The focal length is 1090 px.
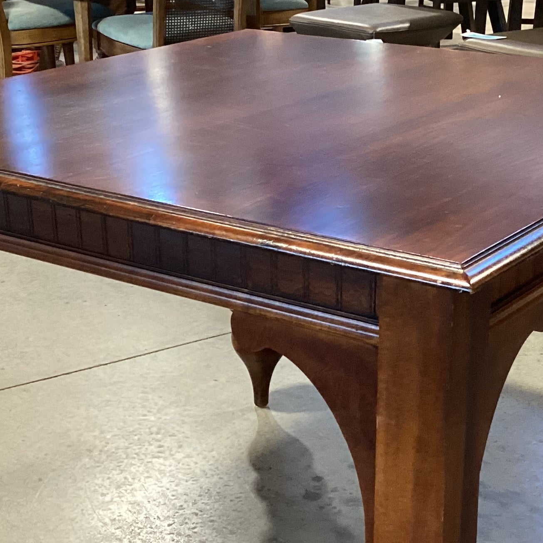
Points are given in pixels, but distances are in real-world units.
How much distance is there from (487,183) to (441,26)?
9.05 feet

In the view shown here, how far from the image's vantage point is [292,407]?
202 cm

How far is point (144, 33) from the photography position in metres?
3.83

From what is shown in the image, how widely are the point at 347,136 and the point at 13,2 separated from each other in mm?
3484

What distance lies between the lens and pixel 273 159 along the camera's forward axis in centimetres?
104

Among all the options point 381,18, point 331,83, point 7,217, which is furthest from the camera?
point 381,18

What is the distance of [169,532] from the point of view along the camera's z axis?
64.0 inches

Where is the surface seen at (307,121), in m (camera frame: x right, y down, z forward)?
(0.04, -0.16, 1.19)

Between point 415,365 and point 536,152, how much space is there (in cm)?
32

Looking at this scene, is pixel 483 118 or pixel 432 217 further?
pixel 483 118

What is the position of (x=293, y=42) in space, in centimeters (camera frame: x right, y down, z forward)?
(3, -34, 166)

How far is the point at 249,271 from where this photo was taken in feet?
2.95

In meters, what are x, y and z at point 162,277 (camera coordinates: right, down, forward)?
(-0.10, 0.01, 0.96)

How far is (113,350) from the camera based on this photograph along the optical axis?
228 centimetres

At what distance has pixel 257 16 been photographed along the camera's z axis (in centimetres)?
410

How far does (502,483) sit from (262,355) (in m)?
0.48

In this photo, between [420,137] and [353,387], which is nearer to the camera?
[353,387]

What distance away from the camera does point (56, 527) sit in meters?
1.64

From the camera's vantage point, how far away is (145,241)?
0.96 metres

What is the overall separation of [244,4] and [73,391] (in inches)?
87.6

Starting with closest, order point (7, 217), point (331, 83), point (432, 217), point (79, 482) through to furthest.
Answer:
point (432, 217), point (7, 217), point (331, 83), point (79, 482)

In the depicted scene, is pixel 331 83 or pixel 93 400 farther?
pixel 93 400

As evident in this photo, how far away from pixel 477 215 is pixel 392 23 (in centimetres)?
264
